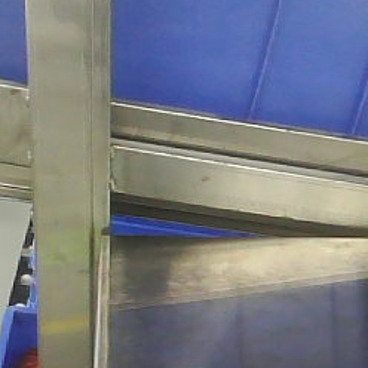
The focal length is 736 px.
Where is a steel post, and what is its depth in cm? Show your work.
Position in the image: (68, 154)
Edges: (33, 154), (110, 154)
Span in pixels = 110 - 33 = 77 px
True span: about 6.2 cm
Distance from the camera = focal length * true span / span in pixels = 736 * 6.2 / 77 = 59.3 cm
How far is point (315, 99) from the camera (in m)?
0.684
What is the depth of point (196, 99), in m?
0.677
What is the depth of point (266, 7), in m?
0.647
